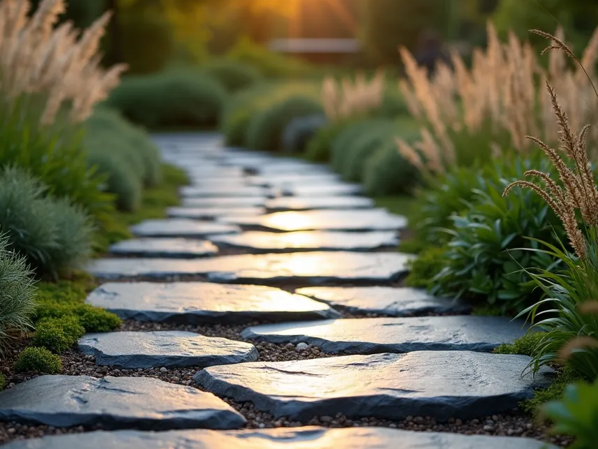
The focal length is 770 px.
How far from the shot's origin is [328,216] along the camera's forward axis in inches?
223

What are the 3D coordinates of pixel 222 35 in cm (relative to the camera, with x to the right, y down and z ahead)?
(-351, -873, 3552)

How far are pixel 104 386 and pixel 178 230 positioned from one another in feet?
9.24

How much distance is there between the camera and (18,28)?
4444mm

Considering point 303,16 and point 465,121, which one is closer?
point 465,121

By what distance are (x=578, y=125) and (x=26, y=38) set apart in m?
3.16

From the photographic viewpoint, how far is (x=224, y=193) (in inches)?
266

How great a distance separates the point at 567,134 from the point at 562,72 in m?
2.63

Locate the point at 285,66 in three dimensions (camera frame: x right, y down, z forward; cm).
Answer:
(-41, -463, 2263)

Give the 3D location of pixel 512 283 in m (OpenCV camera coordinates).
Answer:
(0.89, 0.25, 3.22)

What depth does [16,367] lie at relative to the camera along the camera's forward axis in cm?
251

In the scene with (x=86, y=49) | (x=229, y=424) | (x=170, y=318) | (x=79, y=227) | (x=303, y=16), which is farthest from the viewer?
(x=303, y=16)

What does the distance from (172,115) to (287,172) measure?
722 cm

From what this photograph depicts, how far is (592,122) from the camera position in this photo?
14.7 ft

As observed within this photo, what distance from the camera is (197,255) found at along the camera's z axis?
4.42m

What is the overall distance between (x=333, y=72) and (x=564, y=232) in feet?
68.1

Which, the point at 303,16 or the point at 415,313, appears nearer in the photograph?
the point at 415,313

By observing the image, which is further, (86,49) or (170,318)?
(86,49)

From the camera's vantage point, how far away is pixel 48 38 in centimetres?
487

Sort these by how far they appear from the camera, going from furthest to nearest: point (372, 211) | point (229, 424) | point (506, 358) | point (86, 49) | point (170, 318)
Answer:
1. point (372, 211)
2. point (86, 49)
3. point (170, 318)
4. point (506, 358)
5. point (229, 424)

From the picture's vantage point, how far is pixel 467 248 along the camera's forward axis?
3495 millimetres

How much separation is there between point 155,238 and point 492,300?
2.40 meters

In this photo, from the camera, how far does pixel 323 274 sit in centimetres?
391
